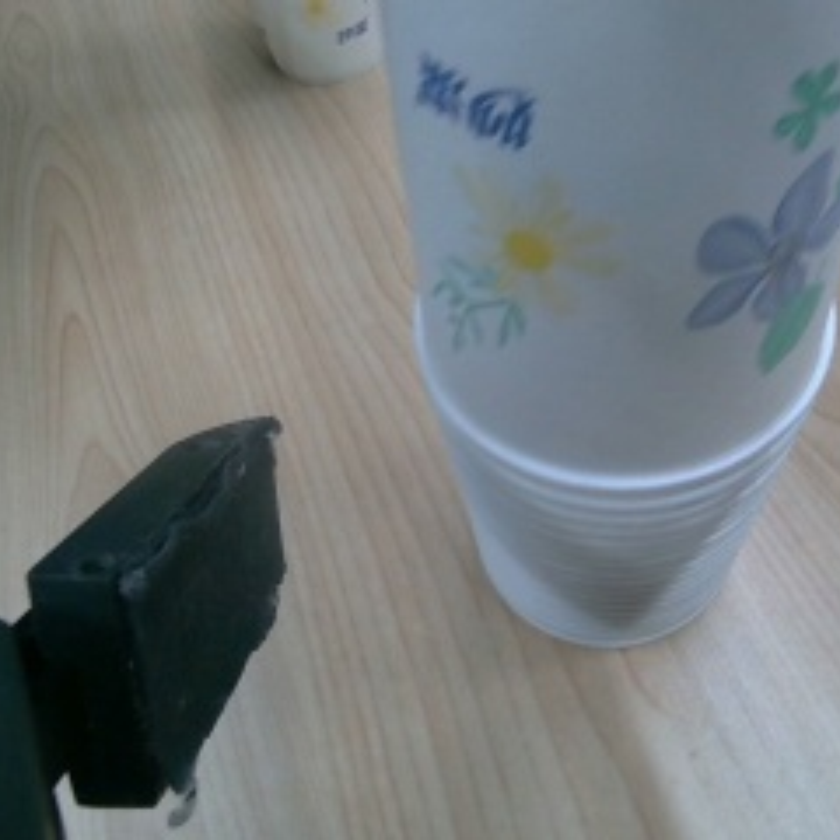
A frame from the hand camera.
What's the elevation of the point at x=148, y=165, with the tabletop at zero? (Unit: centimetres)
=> 0.0
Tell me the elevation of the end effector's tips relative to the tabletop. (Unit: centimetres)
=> 10.6
